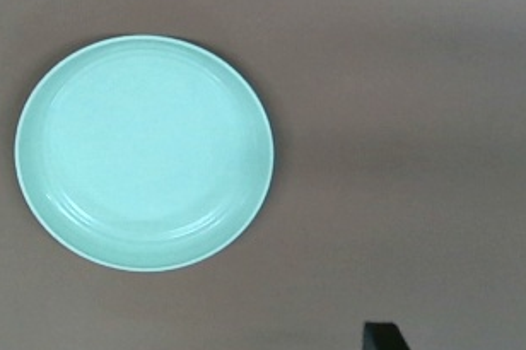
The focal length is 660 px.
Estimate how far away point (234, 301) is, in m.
0.583
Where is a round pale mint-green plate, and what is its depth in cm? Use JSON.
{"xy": [144, 154], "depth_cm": 53.2}
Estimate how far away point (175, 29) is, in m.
0.504
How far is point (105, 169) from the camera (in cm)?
53.4
